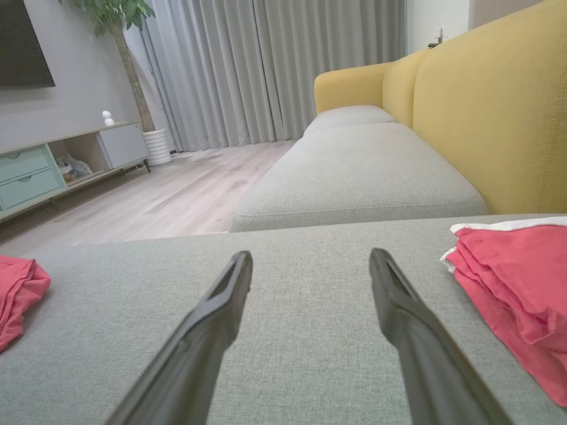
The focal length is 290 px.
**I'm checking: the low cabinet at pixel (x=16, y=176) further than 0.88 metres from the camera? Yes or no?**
yes

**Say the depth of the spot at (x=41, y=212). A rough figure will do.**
2.3 metres

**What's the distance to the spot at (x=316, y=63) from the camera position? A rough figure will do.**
3.3 metres

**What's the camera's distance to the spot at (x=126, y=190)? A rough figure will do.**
2.5 metres

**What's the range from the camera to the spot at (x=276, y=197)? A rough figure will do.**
0.7 metres

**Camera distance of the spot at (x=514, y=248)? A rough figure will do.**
0.2 metres

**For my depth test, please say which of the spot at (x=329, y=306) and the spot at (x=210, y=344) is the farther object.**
the spot at (x=329, y=306)

